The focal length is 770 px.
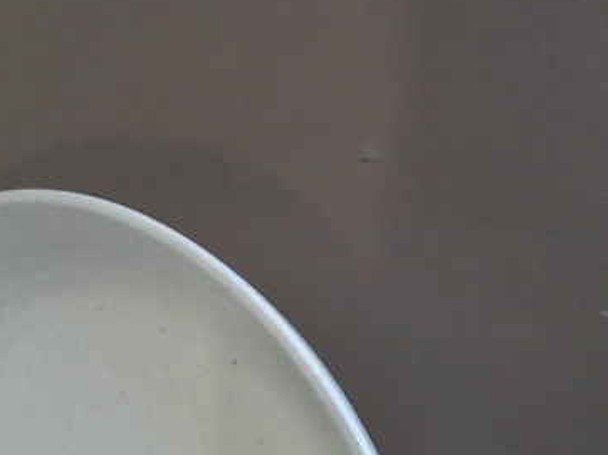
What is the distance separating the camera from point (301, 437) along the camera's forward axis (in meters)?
0.180

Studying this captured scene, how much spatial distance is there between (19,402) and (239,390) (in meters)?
0.071

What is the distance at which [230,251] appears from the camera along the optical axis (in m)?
0.197

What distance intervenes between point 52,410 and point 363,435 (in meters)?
0.089

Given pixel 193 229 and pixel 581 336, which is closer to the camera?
pixel 581 336

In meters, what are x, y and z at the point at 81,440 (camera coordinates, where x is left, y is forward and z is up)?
(0.059, 0.208, -0.057)

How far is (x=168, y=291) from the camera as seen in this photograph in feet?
0.646

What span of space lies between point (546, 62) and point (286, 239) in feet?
0.240

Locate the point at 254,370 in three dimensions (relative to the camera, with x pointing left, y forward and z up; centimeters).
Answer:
(1.2, 18.6, -3.4)

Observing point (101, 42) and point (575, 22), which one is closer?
point (575, 22)

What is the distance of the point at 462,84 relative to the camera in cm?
17.5

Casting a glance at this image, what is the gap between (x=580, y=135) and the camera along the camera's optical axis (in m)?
0.165

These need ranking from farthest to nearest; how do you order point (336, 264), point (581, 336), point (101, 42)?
point (101, 42) > point (336, 264) > point (581, 336)

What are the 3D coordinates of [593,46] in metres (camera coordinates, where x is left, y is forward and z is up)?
(-0.062, 0.164, 0.039)

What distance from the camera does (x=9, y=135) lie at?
0.736 feet

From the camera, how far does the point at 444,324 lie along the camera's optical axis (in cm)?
17.6

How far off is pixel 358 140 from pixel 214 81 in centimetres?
4.2

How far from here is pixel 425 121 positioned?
178 millimetres

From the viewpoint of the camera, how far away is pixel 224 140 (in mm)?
198

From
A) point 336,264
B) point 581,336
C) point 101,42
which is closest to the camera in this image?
point 581,336

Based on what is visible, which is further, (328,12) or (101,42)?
(101,42)

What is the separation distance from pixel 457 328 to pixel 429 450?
1.17 inches

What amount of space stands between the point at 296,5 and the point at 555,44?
63mm
